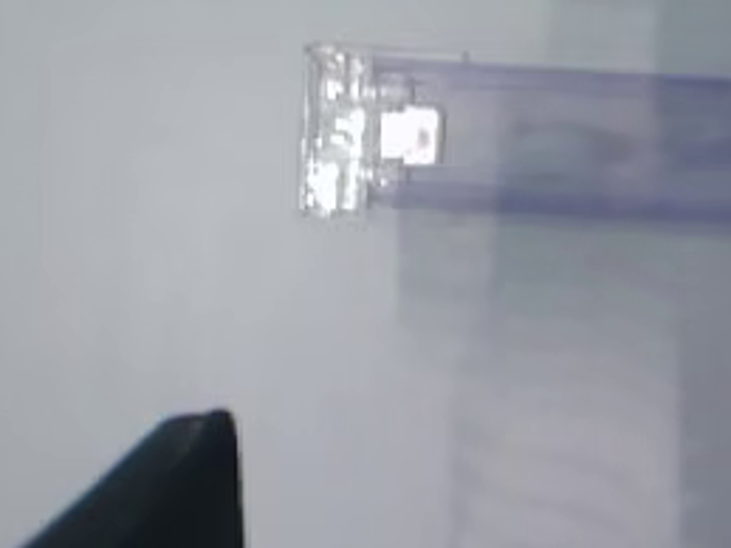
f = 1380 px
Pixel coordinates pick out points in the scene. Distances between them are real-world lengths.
distance from the spot at pixel (1, 266) to the spot at pixel (190, 134) ... 0.053m
depth of the spot at pixel (500, 444) ... 0.329m
depth of the spot at pixel (263, 377) ... 0.331m
the spot at pixel (325, 72) camera depth ... 0.320m
